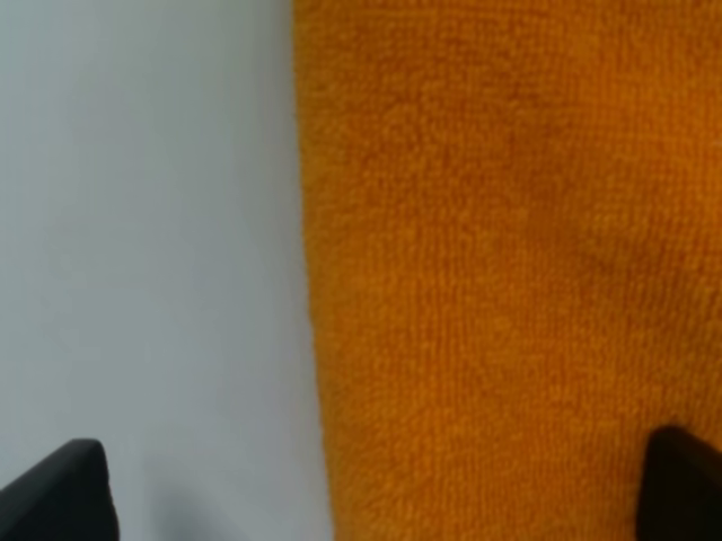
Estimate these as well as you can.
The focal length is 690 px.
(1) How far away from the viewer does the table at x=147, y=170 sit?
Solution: ~12.7 centimetres
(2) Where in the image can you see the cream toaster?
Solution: I don't see any cream toaster in this image.
